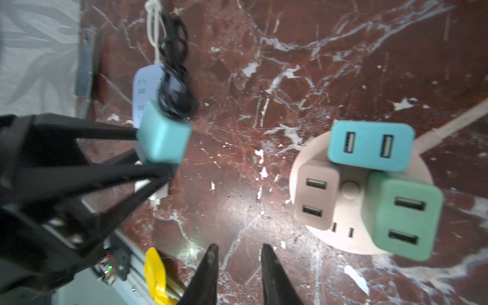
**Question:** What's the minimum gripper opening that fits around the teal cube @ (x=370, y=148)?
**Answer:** My estimate is 2.6 centimeters.

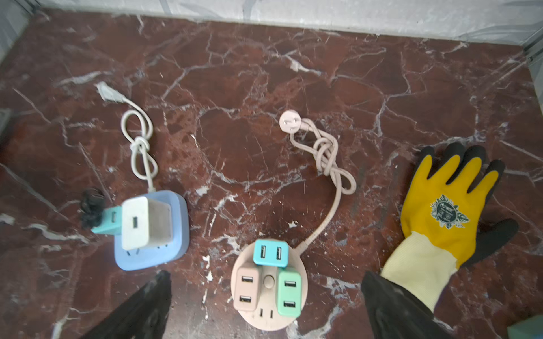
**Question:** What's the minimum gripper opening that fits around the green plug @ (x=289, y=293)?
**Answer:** My estimate is 2.6 centimeters.

